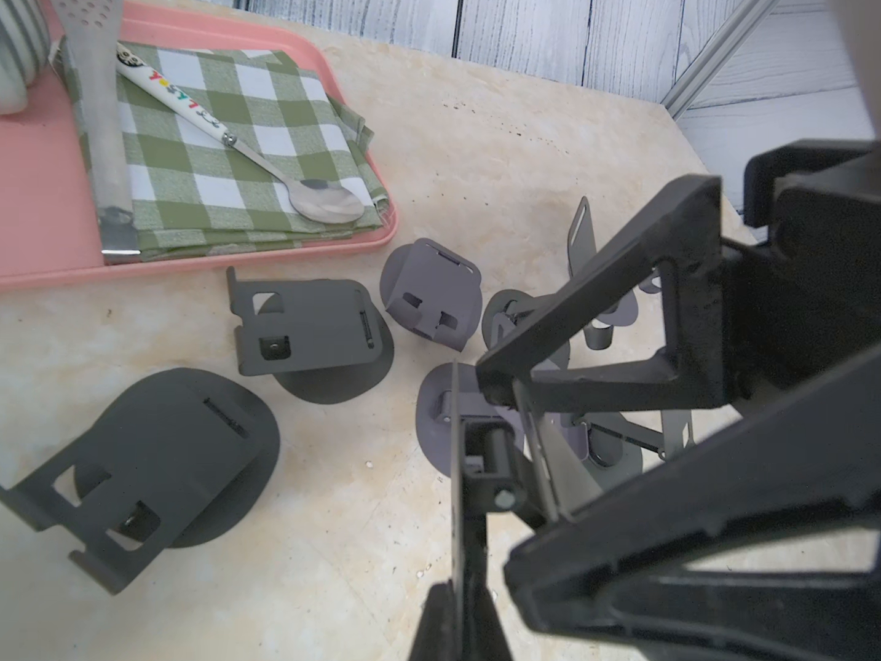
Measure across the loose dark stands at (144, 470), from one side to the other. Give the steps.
True size ≈ 7.1 cm
Edge pixels: (103, 412), (196, 545)
Size in the image = sqrt((196 - 103)^2 + (545 - 412)^2) = 162 px
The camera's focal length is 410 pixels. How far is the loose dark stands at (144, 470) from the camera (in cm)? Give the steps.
Depth = focal length * true size / size in the image = 410 * 7.1 / 162 = 18.0 cm
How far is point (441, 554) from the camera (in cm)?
23.7
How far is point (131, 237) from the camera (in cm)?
21.8
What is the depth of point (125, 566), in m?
0.168
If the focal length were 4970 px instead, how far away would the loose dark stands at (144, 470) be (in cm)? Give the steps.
Depth = focal length * true size / size in the image = 4970 * 7.1 / 162 = 217.8 cm
